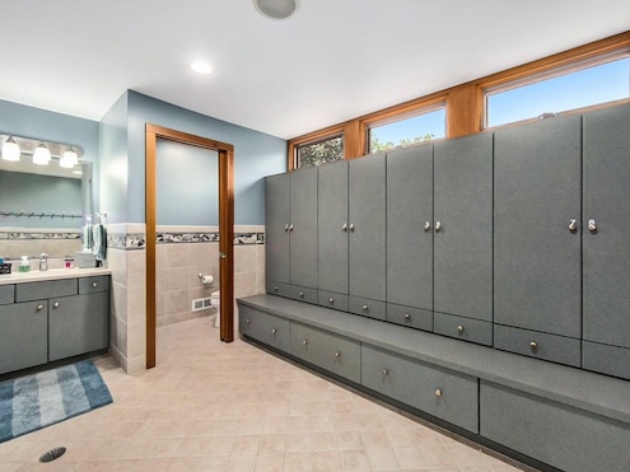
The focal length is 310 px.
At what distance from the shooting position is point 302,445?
1789mm

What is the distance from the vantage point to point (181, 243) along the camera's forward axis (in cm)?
419

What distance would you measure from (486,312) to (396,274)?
2.29 feet

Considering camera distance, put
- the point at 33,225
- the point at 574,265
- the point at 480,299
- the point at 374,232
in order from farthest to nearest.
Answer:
the point at 33,225 → the point at 374,232 → the point at 480,299 → the point at 574,265

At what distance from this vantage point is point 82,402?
222cm

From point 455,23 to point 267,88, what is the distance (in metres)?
1.46

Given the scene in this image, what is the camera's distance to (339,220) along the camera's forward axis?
289 centimetres

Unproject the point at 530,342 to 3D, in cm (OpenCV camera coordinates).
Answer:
(130, 65, 184)

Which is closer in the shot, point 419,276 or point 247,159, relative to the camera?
point 419,276

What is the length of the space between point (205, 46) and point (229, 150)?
4.61 ft

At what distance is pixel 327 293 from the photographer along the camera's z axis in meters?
3.01

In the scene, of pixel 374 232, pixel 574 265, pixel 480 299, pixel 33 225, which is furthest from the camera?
pixel 33 225

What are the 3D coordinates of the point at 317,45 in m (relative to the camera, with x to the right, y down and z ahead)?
(0.02, -1.24, 2.00)

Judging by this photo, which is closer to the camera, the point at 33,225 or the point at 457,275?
the point at 457,275

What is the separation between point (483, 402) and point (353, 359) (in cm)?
92

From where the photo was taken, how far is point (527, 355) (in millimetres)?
1851

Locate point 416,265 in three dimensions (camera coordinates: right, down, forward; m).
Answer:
(0.79, 0.23, 2.36)

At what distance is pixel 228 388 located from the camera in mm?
2445

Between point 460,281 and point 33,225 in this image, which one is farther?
point 33,225

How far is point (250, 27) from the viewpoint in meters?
1.83

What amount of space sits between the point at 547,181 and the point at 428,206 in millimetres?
733

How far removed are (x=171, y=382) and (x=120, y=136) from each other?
2.20 metres

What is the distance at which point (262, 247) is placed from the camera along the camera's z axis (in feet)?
12.2
